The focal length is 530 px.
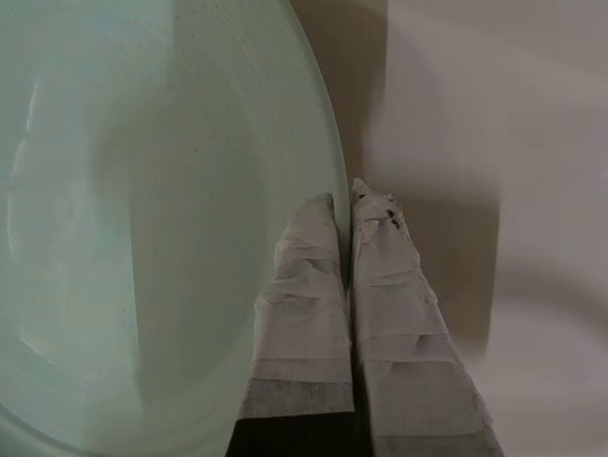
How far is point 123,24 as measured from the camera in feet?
0.560

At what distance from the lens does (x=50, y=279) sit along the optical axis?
20.8 centimetres

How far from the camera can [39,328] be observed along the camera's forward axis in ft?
0.701

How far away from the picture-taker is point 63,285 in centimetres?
20.6

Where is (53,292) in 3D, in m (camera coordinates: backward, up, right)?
(-0.208, -0.025, -0.100)

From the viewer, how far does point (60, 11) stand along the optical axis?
17.8cm

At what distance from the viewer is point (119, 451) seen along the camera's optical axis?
0.658 feet

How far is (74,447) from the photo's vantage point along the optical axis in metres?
0.206

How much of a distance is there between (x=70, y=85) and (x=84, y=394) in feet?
0.394

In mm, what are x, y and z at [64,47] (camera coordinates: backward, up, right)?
(-184, 63, -84)

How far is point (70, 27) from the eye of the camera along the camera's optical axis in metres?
0.180

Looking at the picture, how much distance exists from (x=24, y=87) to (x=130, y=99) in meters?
0.048

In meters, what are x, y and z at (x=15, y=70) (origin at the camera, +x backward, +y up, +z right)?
(-0.193, 0.058, -0.106)

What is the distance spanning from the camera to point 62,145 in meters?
0.198
